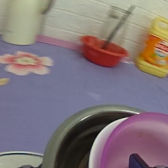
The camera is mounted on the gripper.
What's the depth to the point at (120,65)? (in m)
0.760
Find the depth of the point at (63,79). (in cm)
50.5
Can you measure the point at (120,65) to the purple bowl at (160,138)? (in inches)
24.5
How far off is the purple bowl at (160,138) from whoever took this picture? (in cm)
15.4
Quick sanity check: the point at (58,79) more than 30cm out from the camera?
yes
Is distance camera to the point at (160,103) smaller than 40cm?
no
